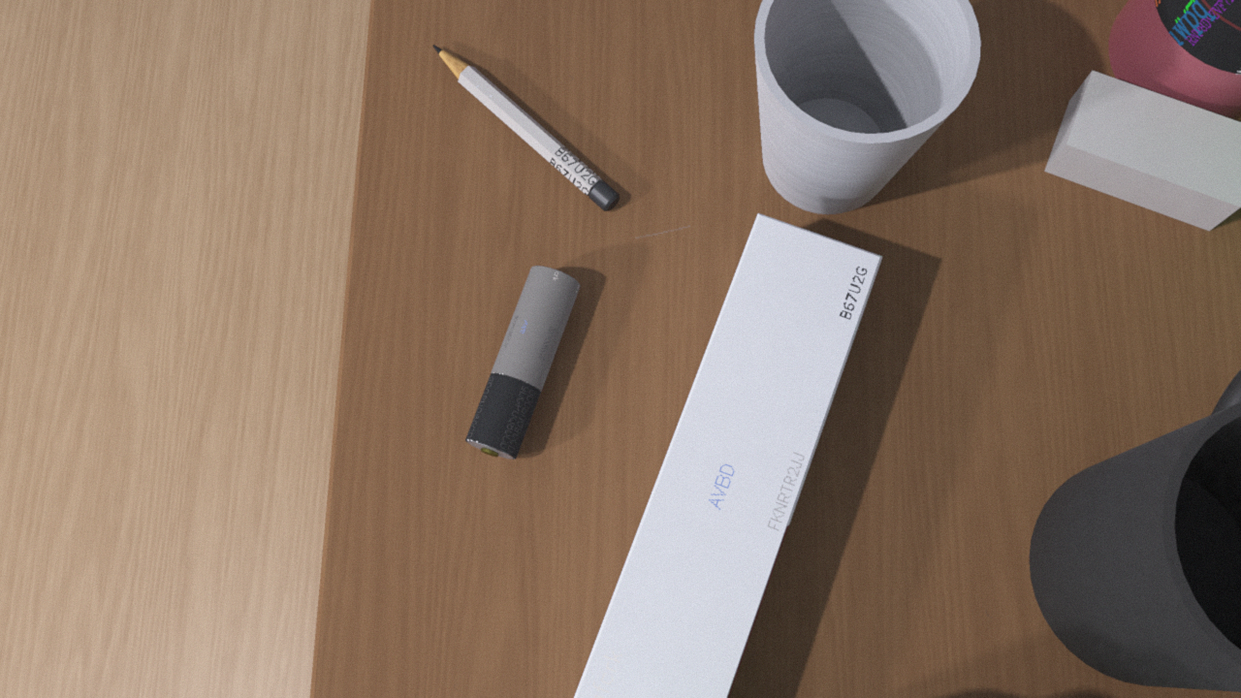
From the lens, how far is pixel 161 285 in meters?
1.302

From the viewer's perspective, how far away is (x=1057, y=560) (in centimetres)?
35.9

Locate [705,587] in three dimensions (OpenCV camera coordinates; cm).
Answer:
(2.6, 7.2, 35.1)

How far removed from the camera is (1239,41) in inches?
14.53

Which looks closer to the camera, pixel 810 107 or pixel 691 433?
pixel 691 433

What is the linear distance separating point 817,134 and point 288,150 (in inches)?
43.55

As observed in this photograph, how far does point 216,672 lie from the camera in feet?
3.915

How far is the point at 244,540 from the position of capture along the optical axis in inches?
48.31

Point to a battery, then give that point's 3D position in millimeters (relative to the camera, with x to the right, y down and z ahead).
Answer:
[523,363], at (-33, 5, 388)

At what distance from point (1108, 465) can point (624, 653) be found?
0.157 meters

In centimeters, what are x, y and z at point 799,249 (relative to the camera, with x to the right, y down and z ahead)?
(5.8, -3.2, 37.8)

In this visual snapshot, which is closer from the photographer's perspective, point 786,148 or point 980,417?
point 786,148

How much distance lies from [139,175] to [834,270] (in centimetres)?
116.0

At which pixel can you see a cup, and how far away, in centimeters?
[856,90], 41.7 centimeters

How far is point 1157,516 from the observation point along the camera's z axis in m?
0.289

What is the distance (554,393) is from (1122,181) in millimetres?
212

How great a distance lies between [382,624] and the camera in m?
0.385

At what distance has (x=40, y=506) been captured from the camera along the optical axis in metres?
1.242
